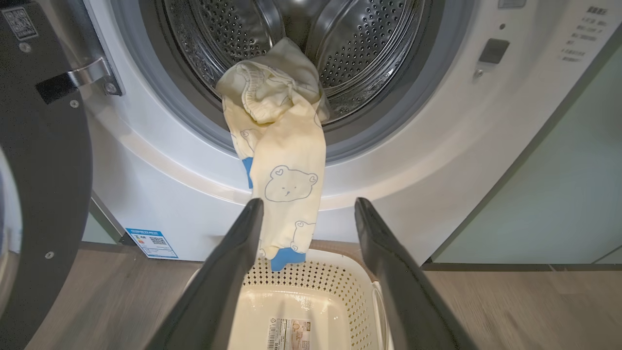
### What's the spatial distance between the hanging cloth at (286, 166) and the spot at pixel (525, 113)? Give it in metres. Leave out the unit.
0.276

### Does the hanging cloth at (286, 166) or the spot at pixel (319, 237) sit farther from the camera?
spot at pixel (319, 237)

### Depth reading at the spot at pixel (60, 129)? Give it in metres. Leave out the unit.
0.207

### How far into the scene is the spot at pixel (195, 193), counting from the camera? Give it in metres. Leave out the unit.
0.352

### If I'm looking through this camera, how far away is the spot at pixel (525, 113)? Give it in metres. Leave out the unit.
0.247

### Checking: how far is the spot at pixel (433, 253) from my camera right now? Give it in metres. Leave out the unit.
0.473

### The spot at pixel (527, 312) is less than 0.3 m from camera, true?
nope

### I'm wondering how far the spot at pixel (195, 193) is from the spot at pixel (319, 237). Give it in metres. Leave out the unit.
0.222

